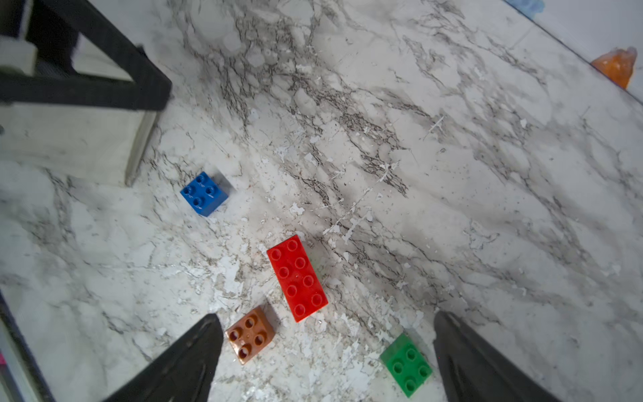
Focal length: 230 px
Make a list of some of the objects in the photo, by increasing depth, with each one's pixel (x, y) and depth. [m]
red toy brick: [305, 295], 0.194 m
green toy brick: [407, 366], 0.200 m
brown toy brick: [249, 335], 0.202 m
blue toy brick: [204, 196], 0.232 m

